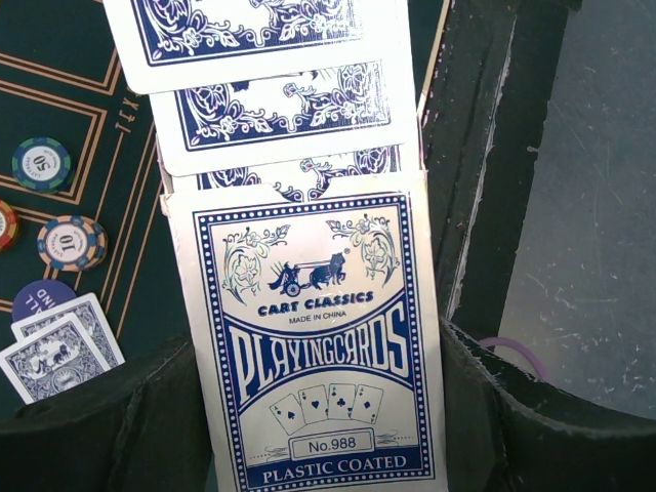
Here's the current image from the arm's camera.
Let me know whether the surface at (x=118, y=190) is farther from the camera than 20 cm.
yes
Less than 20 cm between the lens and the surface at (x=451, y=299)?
no
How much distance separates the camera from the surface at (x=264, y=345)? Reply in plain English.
The depth is 11.2 cm.
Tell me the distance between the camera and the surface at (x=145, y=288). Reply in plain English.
35.5 cm, roughly.
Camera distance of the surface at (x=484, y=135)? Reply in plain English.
Roughly 38.9 cm.
